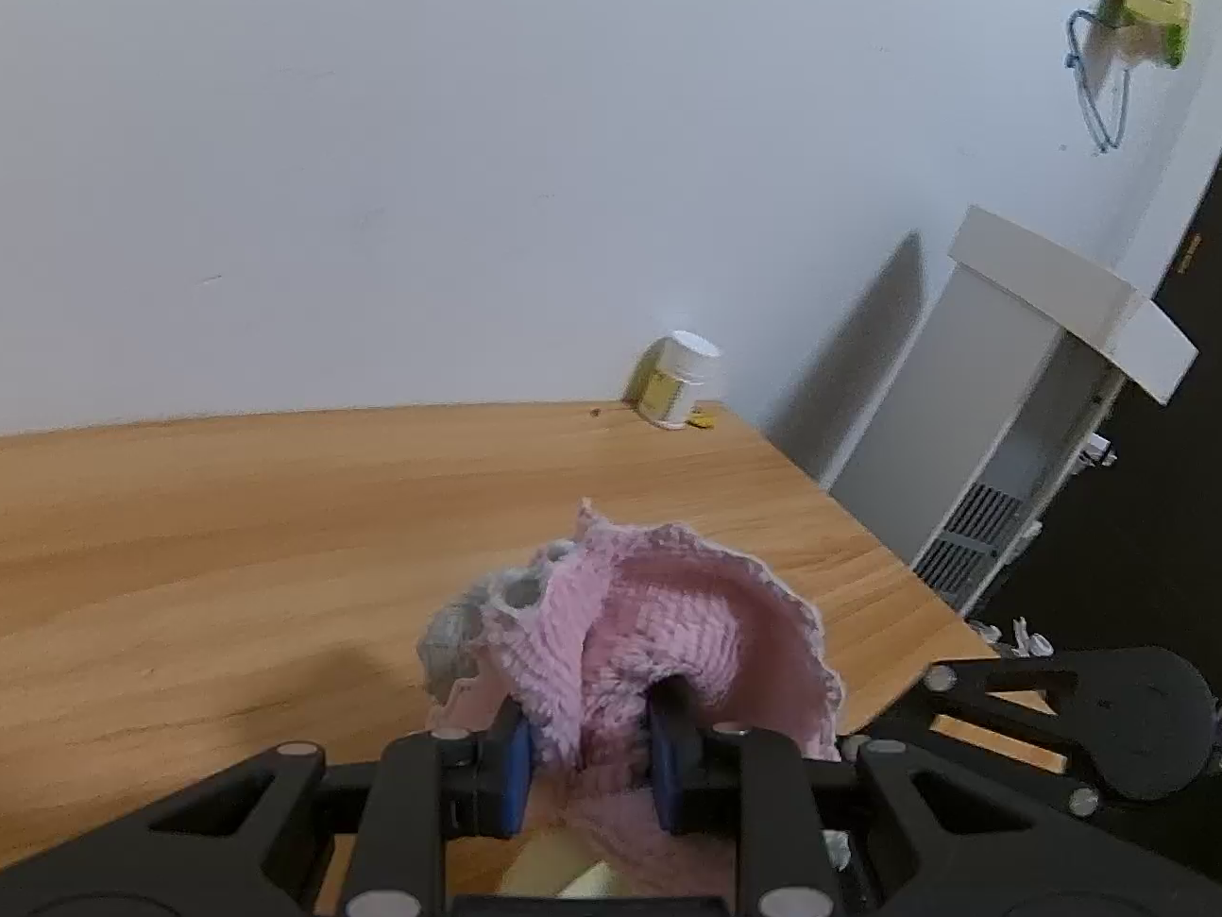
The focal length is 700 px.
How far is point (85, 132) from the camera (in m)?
0.21
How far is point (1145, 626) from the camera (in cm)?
114.9
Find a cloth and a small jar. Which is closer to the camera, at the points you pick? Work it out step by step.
Cloth: pixel (616, 610), depth ~ 12.8 cm
Small jar: pixel (688, 359), depth ~ 51.4 cm
Comparison: 12.8 < 51.4
Closer: cloth
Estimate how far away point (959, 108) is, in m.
0.55
